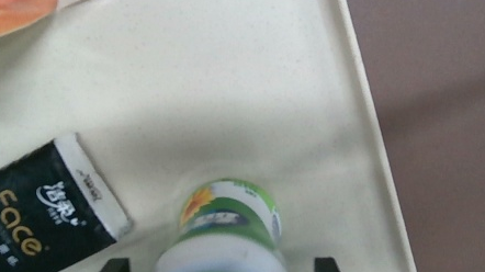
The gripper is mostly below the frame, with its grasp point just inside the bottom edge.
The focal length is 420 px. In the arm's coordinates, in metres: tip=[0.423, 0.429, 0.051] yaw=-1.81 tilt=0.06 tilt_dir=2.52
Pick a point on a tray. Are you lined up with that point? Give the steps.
Tray: pixel (214, 65)
Where the gripper would land: (225, 270)
Error right in the image ~ -0.009 m
Error up in the image ~ 0.073 m
Image right, in the arm's axes = (cos(yaw), sin(yaw)) = (cos(-1.81), sin(-1.81)) = (-0.237, -0.972)
Image up, in the arm's axes = (-sin(yaw), cos(yaw)) = (0.972, -0.237)
Move = error right * image right + error up * image up = -0.009 * (-0.237, -0.972) + 0.073 * (0.972, -0.237) = (0.073, -0.009) m
Goal = tip + move = (0.423, 0.429) + (0.073, -0.009) = (0.496, 0.420) m
Length of the move = sqrt(0.073**2 + (-0.009)**2) = 0.074 m
Lined up (within 0.02 m)? 0.074 >= 0.02, so no
